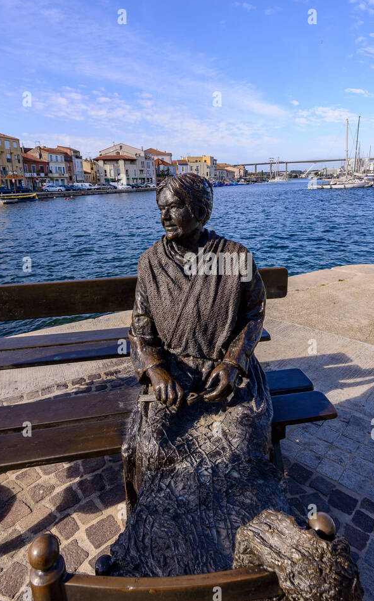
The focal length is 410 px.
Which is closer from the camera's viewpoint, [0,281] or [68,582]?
[68,582]

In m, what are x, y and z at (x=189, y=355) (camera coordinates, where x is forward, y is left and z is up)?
(2.54, -0.02, -0.34)

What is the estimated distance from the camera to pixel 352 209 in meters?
43.6

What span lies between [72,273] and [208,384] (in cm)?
1626

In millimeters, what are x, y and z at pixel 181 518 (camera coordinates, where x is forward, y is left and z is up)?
(1872, 19, -985)

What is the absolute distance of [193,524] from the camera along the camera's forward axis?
183cm

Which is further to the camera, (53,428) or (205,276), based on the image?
(53,428)

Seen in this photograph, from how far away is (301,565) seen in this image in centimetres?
118

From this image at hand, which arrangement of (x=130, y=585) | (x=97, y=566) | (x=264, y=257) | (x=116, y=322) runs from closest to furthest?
(x=130, y=585), (x=97, y=566), (x=116, y=322), (x=264, y=257)

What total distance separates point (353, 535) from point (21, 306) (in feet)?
9.49

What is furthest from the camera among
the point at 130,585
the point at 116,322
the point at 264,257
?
the point at 264,257

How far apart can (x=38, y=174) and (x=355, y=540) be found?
87706 mm

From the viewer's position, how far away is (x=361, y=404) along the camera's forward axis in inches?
157

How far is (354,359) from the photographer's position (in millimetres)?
4989

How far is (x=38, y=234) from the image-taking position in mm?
30969

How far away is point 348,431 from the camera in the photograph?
3.58 meters

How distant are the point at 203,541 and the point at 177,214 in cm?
164

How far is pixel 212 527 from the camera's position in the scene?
1797mm

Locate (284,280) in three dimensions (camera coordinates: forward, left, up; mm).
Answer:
(3985, -977, 197)

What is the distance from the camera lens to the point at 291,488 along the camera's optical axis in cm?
296

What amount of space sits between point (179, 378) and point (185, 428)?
305 millimetres

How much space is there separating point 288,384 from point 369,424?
1.08m
